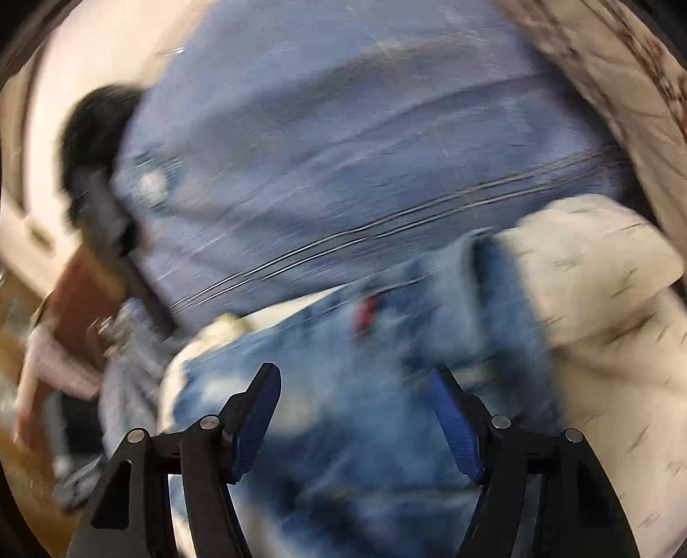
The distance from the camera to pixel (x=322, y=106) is 229 millimetres.
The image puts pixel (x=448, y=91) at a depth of 185 millimetres.
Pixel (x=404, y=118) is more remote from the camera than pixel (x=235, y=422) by 142 millimetres.
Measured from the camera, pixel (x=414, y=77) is 187 millimetres away.
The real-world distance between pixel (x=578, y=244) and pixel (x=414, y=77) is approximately 188 millimetres.
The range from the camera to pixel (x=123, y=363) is 571 millimetres.
